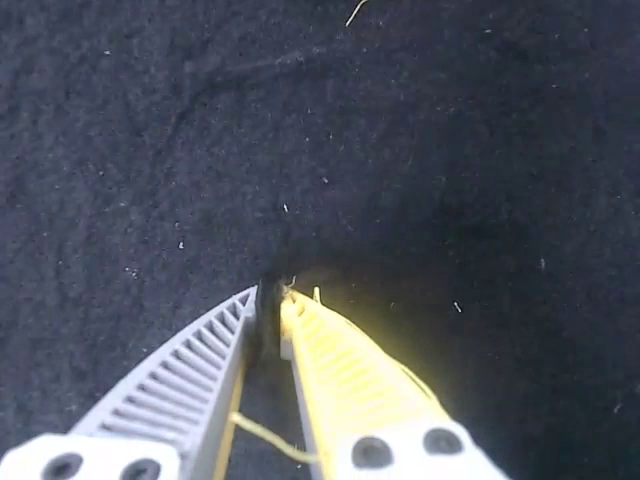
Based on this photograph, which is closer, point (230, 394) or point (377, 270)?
point (230, 394)

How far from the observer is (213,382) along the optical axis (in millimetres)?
94

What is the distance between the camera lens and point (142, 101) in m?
0.15

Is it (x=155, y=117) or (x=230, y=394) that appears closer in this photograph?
(x=230, y=394)

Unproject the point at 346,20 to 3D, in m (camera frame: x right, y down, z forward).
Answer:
(0.013, -0.072, 0.153)

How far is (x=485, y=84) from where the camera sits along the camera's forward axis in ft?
0.49

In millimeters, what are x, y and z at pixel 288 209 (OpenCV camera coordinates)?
(-7, -8, 145)

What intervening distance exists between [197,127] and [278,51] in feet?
0.12

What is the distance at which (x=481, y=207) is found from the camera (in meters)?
0.14

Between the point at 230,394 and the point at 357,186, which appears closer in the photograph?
the point at 230,394

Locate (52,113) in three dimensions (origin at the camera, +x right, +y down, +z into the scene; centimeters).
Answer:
(-8.6, -4.0, 15.2)

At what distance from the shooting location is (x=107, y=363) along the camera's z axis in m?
0.14

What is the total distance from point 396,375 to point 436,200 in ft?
0.23

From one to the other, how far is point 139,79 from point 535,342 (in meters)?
0.15

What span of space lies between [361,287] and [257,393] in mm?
44

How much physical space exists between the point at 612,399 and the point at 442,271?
62mm

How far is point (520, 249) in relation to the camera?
5.57 inches

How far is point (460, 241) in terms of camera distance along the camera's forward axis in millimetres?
142

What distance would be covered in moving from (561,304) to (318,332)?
0.08 meters

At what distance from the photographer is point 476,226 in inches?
5.62

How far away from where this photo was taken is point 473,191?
14.4 cm
